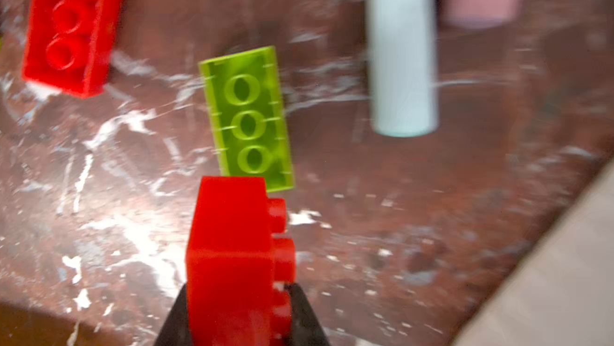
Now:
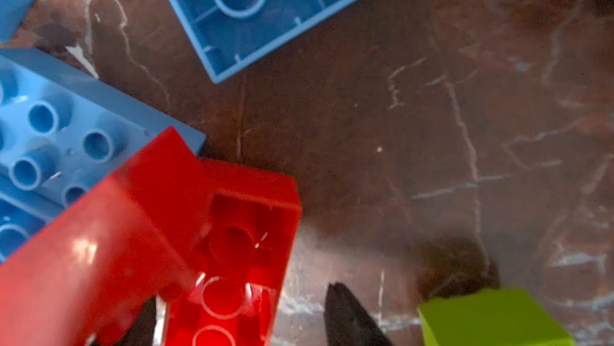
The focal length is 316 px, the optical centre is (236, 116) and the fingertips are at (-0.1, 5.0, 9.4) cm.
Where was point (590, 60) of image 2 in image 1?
out of view
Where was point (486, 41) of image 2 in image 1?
out of view
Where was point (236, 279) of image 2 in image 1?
[78, 5]
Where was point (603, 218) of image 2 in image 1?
[320, 8]
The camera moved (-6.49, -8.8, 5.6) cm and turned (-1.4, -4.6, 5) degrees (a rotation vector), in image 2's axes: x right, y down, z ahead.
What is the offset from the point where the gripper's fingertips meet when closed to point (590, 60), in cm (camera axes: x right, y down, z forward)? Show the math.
In image 1: out of view, so can't triangulate
Estimated depth ~ 8.9 cm
Right of the camera = (x - centre x) * depth / focal length = (590 - 236) * 8.9 / 316 = 10.0 cm
Down from the camera = (y - centre y) * depth / focal length = (60 - 116) * 8.9 / 316 = -1.6 cm
Offset = (right, down, depth) - fingertips = (10.0, -1.6, 8.9) - (-0.1, 5.0, 9.4) = (10.1, -6.6, -0.5) cm
If I closed now, would that point be between the fingertips? no
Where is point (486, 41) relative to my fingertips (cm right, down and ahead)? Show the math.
In image 1: out of view, so can't triangulate
Estimated depth ~ 9.1 cm
Right of the camera ~ 7.2 cm
Down from the camera ~ -2.0 cm
Offset = (right, down, depth) - fingertips = (7.2, -2.0, 9.1) - (-0.1, 5.0, 9.4) = (7.3, -7.0, -0.3) cm
If I closed now, would that point be between the fingertips? no
